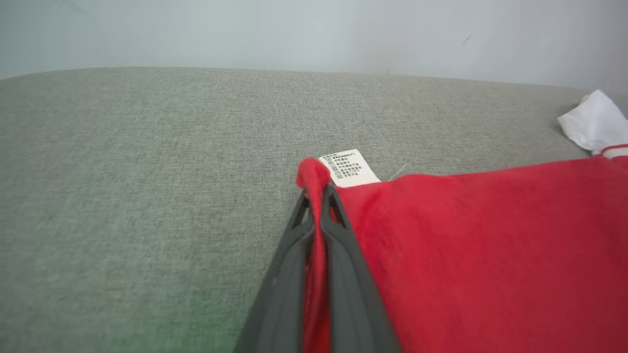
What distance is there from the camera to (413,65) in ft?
1.258

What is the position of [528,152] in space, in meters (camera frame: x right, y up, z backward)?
(0.156, 0.014, -0.163)

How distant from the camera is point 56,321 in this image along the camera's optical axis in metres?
0.075

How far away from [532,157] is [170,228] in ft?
0.737

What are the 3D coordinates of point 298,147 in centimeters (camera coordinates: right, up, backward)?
(-0.7, 1.5, -14.2)

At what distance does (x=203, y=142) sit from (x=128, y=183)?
4.2 cm

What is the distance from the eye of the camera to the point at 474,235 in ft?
0.348

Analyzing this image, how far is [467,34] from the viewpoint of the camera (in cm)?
35.2

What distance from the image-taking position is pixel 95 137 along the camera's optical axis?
135mm

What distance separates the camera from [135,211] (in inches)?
4.10

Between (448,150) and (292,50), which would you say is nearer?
(448,150)

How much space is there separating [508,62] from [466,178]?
0.415 meters

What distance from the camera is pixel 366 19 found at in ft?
1.054

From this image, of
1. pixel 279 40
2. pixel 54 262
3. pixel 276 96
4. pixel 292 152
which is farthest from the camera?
pixel 279 40

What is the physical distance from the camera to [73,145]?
0.421 ft

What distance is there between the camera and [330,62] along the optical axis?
1.193 feet

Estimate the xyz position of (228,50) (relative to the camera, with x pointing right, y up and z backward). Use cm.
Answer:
(-11.5, 17.2, -33.2)

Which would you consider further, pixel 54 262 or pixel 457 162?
pixel 457 162

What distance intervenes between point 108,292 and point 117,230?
2.6 centimetres

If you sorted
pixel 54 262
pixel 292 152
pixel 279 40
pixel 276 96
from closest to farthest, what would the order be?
1. pixel 54 262
2. pixel 292 152
3. pixel 276 96
4. pixel 279 40

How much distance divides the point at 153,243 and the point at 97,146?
0.252ft

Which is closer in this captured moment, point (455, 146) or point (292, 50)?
point (455, 146)
